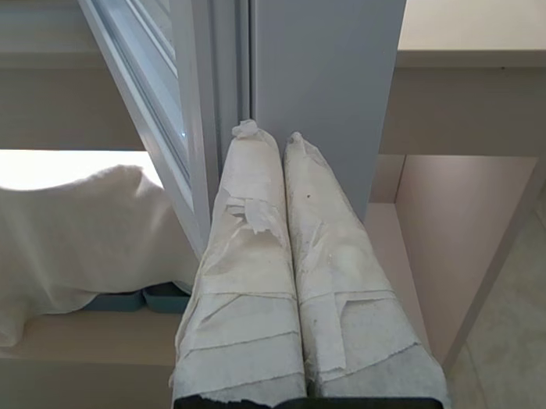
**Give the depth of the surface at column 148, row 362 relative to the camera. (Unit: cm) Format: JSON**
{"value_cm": 73.3}

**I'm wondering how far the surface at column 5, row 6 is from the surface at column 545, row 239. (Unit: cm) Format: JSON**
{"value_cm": 143.5}

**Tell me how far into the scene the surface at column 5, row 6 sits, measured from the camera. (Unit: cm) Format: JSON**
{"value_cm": 42.9}

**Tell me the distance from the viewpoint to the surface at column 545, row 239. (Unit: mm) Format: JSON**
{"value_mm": 1439}

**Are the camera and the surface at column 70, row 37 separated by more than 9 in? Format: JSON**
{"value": true}

